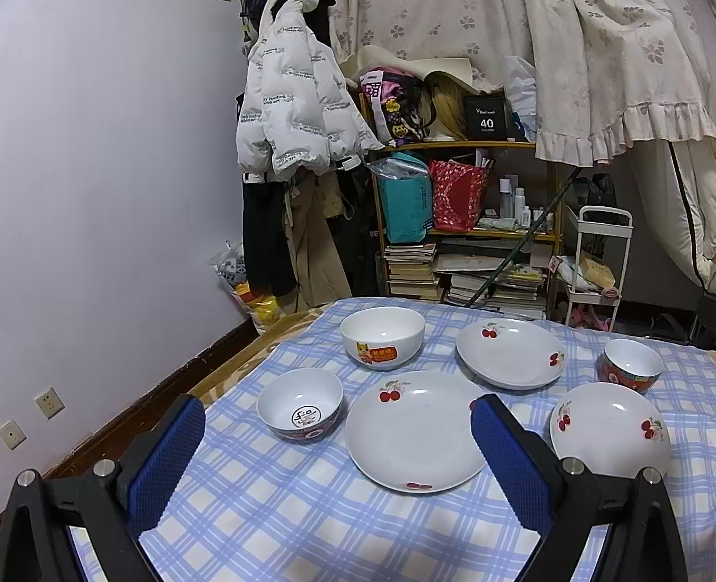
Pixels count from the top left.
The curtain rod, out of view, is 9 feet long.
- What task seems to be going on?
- A two-fingered gripper seems to be about to pick up or arrange bowls and plates.
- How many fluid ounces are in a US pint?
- 16 fluid ounces
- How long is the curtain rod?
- 9 feet
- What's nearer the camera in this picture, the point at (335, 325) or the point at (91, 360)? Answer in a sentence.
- Of the point at (335, 325) and the point at (91, 360), nearest the camera position is the point at (335, 325).
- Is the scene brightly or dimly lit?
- fairly evenly lit, slightly dim
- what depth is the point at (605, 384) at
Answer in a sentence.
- The point at (605, 384) has a depth from the camera of 34.5 cm.
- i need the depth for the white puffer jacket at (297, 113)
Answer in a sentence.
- The white puffer jacket at (297, 113) appears at a camera distance of 83.2 cm.
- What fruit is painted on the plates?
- red cherries
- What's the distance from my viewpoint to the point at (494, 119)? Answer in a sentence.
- The point at (494, 119) has a depth from the camera of 92.7 cm.
